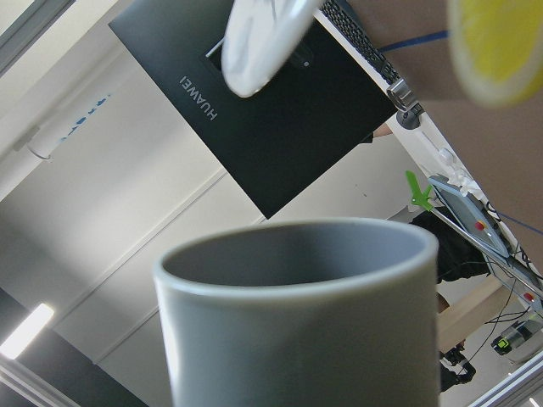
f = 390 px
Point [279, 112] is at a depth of seven hundred forty-two millimetres.
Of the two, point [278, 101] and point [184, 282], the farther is point [278, 101].
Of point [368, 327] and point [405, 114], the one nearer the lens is point [368, 327].
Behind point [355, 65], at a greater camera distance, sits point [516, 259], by five hundred forty millimetres.
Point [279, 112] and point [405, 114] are four hundred ninety-six millimetres apart.
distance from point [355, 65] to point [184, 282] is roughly seven hundred four millimetres
